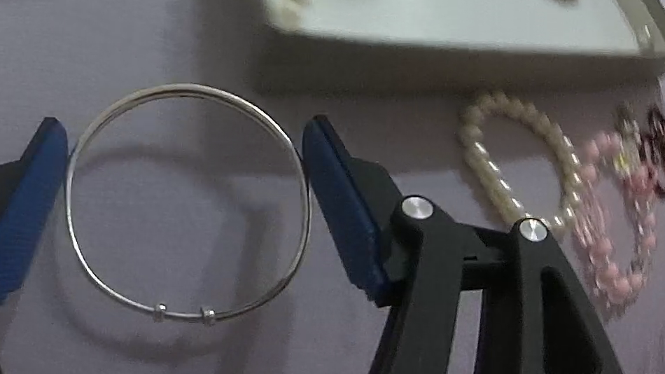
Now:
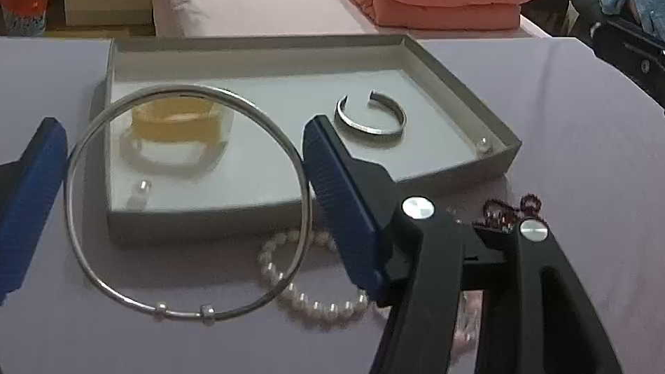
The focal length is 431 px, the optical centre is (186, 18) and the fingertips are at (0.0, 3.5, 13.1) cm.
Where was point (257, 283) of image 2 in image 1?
[457, 170]
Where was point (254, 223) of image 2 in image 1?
[450, 75]
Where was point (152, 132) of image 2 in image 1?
out of view
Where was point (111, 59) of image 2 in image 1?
out of view
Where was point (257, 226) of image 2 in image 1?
[453, 81]
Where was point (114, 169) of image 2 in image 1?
out of view
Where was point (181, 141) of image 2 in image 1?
out of view
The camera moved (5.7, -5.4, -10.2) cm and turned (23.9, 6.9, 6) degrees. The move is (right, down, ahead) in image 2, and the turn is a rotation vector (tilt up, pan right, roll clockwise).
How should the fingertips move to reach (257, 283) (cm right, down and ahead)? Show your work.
Same point in image 1: (457, 170)
Lens distortion: too large to triangulate
Depth ≈ 21.1 cm
Right of the camera ≈ 4.1 cm
Down from the camera ≈ 15.2 cm
From the fingertips = (right, down, depth) − fingertips = (4.1, 15.2, 21.1) − (0.0, 3.5, 13.1) = (4.1, 11.7, 8.0) cm
Between the fingers? no
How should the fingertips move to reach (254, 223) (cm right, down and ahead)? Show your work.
Same point in image 1: (450, 75)
Lens distortion: too large to triangulate
Depth ≈ 23.3 cm
Right of the camera ≈ 4.0 cm
Down from the camera ≈ 12.1 cm
From the fingertips = (right, down, depth) − fingertips = (4.0, 12.1, 23.3) − (0.0, 3.5, 13.1) = (4.0, 8.6, 10.2) cm
Between the fingers? no
